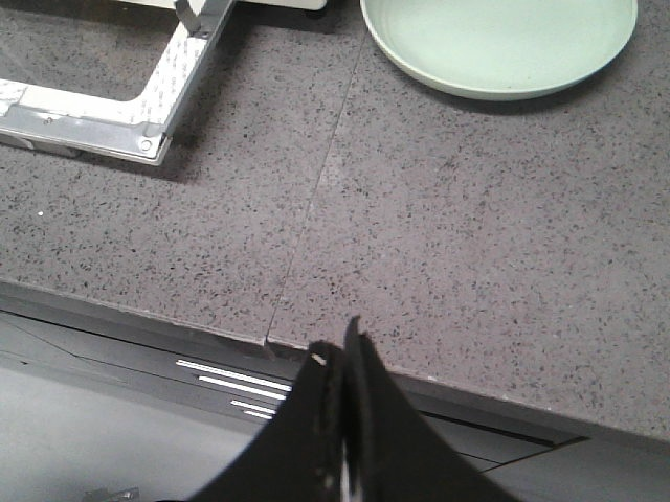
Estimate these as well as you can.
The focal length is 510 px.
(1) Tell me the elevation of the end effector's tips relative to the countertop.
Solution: about 17.2 cm
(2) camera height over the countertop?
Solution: about 29.0 cm
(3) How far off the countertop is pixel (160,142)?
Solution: about 3.7 cm
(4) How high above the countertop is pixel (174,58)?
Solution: about 3.9 cm
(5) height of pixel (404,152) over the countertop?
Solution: about 0.0 cm
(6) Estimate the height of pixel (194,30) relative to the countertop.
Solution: about 4.1 cm
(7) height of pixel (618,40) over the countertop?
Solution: about 2.5 cm
